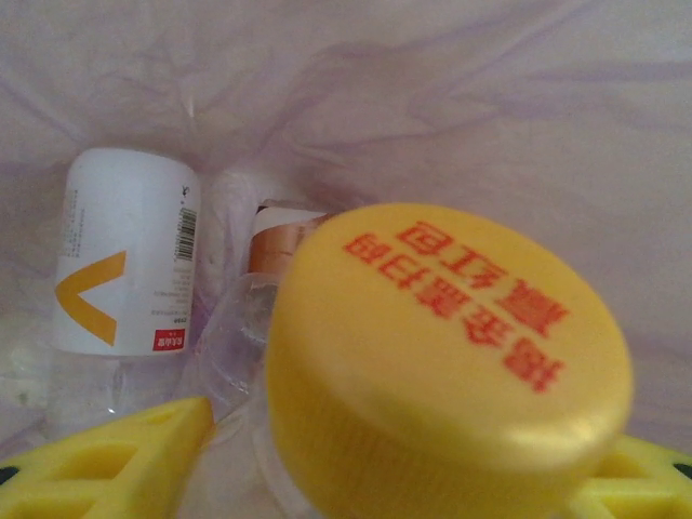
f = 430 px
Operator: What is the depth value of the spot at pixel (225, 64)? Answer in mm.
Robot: Depth: 165 millimetres.
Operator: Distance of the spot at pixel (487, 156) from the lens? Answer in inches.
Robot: 5 inches from the camera.
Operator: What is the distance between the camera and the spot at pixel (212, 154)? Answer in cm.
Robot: 24 centimetres from the camera.
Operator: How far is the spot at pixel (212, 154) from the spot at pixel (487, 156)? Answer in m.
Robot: 0.16 metres
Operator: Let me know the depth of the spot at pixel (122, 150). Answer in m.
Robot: It's 0.21 metres away.
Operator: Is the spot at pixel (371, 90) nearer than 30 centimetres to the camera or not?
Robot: yes
